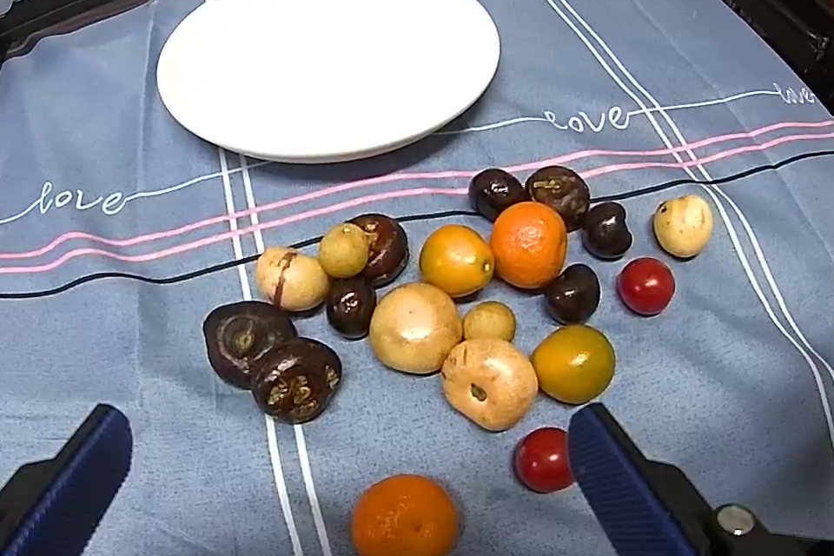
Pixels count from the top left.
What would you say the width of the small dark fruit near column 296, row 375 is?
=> Approx. 3.9 centimetres
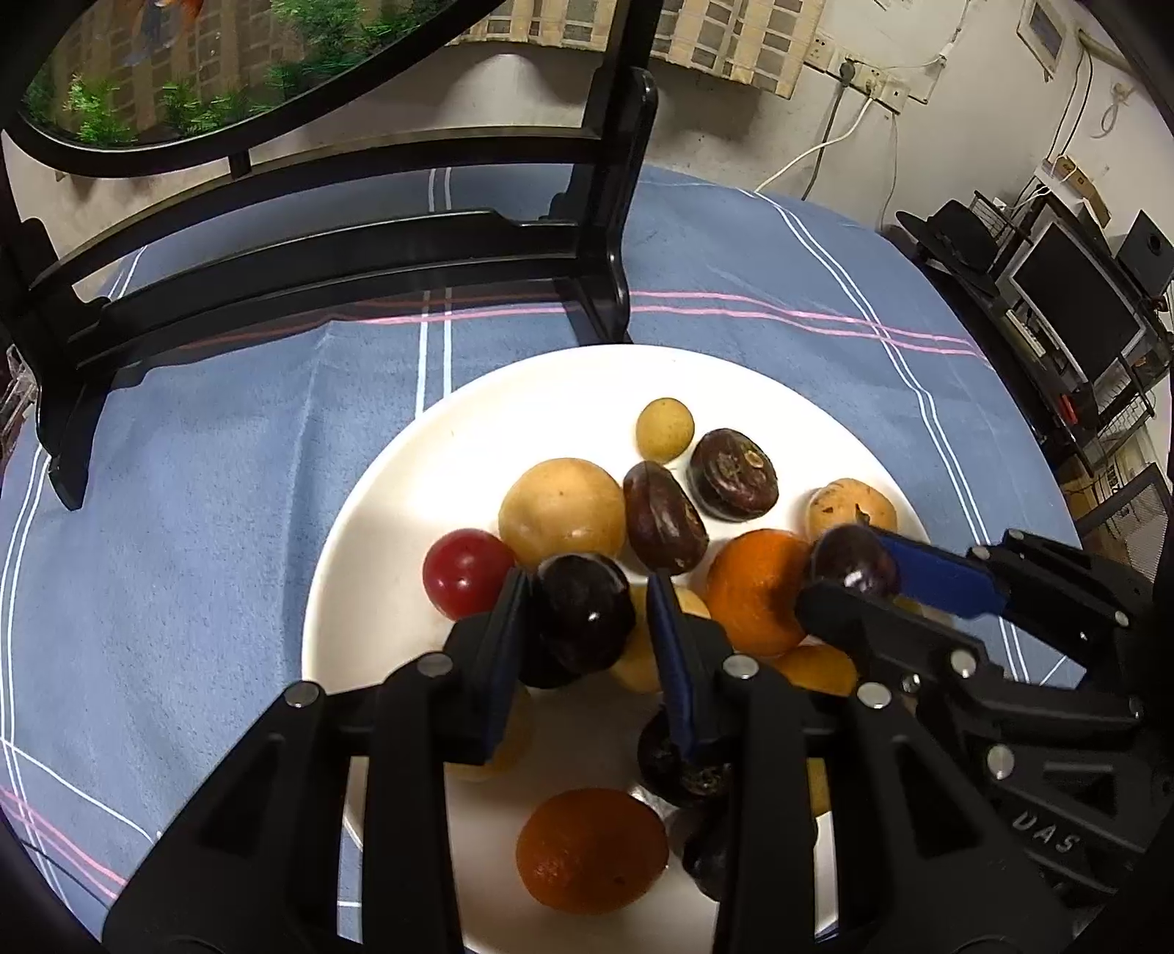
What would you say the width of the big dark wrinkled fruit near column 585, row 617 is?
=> Approx. 2.6 centimetres
